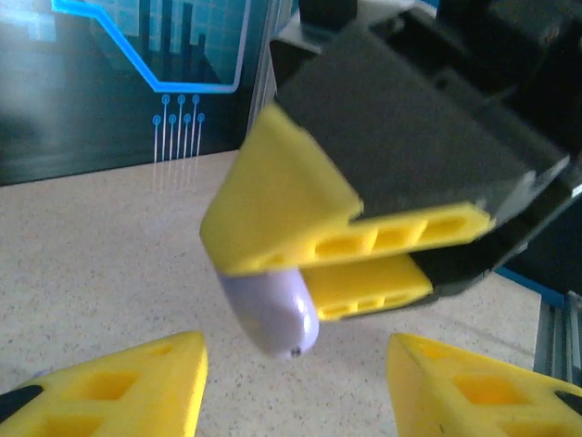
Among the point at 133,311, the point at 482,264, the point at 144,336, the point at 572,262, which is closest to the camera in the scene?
the point at 482,264

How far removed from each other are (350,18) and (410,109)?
8.5 cm

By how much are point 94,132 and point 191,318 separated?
408 millimetres

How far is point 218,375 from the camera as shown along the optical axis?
1.075 feet

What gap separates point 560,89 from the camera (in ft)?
0.281

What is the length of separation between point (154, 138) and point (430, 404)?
2.402 feet

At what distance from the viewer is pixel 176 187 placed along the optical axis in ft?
2.127

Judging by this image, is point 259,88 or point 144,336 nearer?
point 144,336

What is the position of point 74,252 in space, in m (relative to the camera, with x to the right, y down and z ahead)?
(-0.262, 0.042, 0.434)

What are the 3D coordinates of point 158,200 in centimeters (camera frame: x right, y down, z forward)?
(-21.7, -2.9, 59.3)

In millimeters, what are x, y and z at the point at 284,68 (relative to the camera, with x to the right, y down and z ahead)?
(-3, -68, 162)

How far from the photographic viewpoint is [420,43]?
0.329 feet

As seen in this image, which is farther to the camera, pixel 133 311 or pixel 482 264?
pixel 133 311

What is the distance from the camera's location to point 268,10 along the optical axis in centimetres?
78.9

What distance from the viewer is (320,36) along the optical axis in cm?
14.5

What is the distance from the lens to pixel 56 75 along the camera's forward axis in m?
0.527

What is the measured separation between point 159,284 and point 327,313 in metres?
0.333

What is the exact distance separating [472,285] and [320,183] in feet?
0.301

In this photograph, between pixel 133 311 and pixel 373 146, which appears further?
pixel 133 311

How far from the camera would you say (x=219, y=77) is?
77.1cm

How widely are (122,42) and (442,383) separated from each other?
2.231 feet

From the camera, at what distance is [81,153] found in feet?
1.982

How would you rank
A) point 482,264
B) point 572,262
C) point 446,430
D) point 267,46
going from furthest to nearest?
point 267,46
point 572,262
point 482,264
point 446,430
